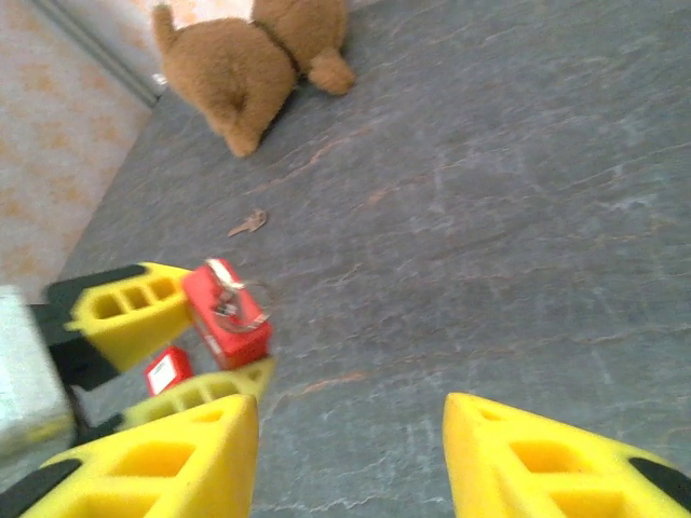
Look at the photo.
Q: Moving straight from the camera at a steady speed, which of the thin metal key seen at x=255, y=220 or the padlock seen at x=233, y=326 would be reached later?
A: the thin metal key
Q: If you convert top-origin pixel y to y-up coordinates using y' = height - y, which has the smaller y', the padlock or the thin metal key seen at x=255, y=220?
A: the padlock
Q: From the camera's view, if a tape measure were pulled out from the gripper to reach the padlock, which way would it extend, left or right?
A: left
Q: Which way should the gripper drift, right or left, to bump into the padlock?
A: left
Q: A curtain is lowered over the photo from its top edge. Which of the padlock or the thin metal key seen at x=255, y=220 gets covered first?
A: the thin metal key
